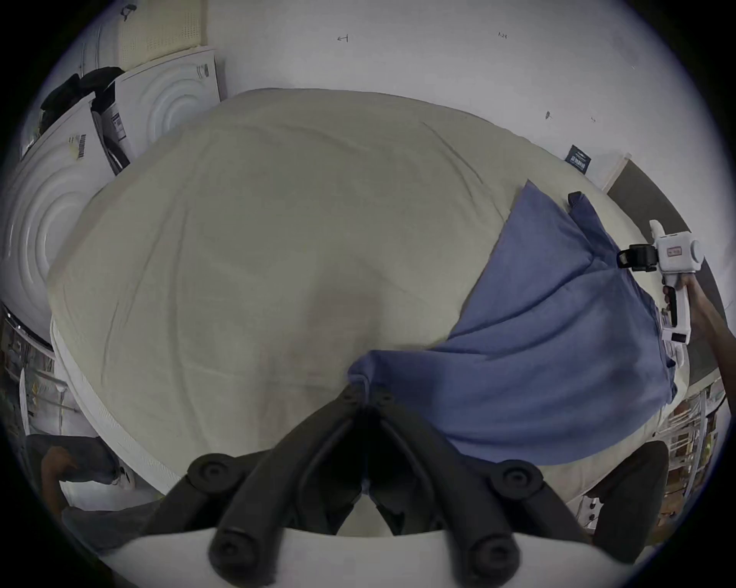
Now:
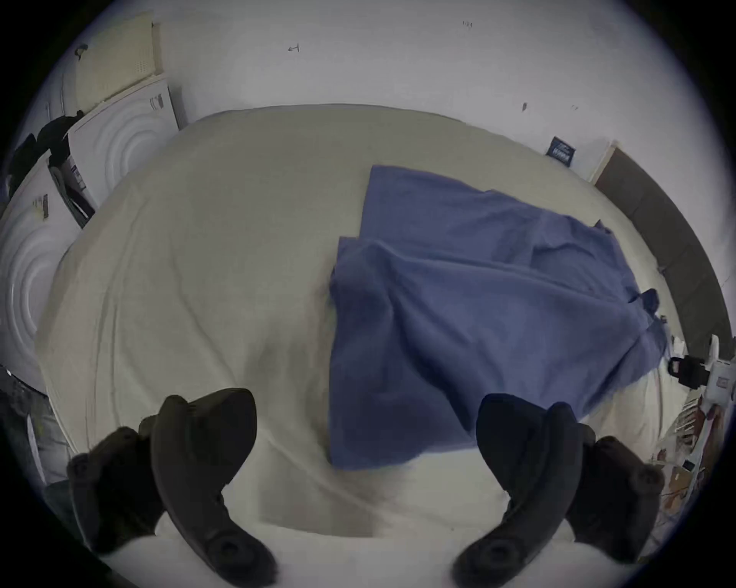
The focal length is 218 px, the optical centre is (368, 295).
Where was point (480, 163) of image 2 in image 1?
[511, 155]
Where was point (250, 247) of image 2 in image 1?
[353, 171]
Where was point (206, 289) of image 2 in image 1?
[316, 192]
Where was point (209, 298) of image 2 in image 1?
[321, 197]
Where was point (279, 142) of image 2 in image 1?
[345, 113]
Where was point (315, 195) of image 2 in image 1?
[396, 150]
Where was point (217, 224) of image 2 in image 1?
[313, 155]
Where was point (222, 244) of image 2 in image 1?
[324, 167]
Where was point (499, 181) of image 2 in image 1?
[527, 170]
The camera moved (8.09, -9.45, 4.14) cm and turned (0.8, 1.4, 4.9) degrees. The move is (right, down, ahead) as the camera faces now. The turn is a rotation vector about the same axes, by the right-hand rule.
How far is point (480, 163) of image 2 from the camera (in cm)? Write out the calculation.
Same point in image 1: (511, 155)
Lens distortion: too large to triangulate
Depth ≈ 36.0 cm
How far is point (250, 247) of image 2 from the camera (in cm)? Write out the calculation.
Same point in image 1: (353, 171)
Lens distortion: too large to triangulate
Depth ≈ 19.1 cm
